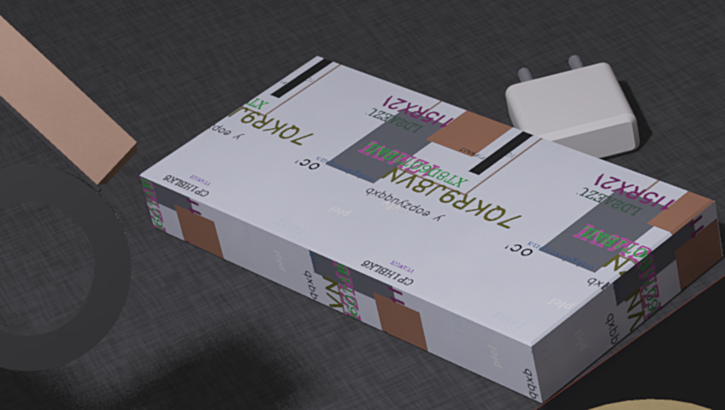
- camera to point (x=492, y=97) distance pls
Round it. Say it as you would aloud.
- ninety-eight centimetres
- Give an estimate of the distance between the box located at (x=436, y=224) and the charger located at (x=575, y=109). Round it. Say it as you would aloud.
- nine centimetres
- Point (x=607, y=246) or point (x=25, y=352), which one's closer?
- point (x=25, y=352)
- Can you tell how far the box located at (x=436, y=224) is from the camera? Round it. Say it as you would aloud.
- eighty-seven centimetres
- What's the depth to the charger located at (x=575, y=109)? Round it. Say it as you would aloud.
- ninety-three centimetres
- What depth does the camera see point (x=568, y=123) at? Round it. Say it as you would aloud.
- ninety-two centimetres
